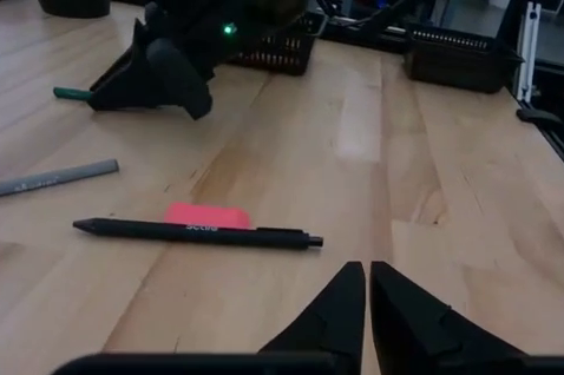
Q: How far is it, along the gripper's heading, from the fingertips to the grey crayon? Give it in centimetres. Round it. Format: JSON
A: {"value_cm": 14}
Q: Which side of the fingers is the black pen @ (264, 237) on, and how far over? Give it in centimetres. Round it. Format: JSON Use signs: + is right.
A: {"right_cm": -5}
Q: Please say if the grey crayon is on the left or right of the tool. Format: JSON
A: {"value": "left"}
Q: How far left or right should I steer the arm to line up with the pink eraser block? Give it in centimetres. Round it. Format: JSON Use signs: + is right.
A: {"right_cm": -11}
Q: How far ahead, along the approach direction, is the pink eraser block from the gripper fingers? Give it in centimetres. Round it. Format: JSON
A: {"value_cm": 13}
Q: how much further does the gripper need to advance to be level with the black pen
Give it in centimetres. Round it. Format: JSON
A: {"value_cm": 12}
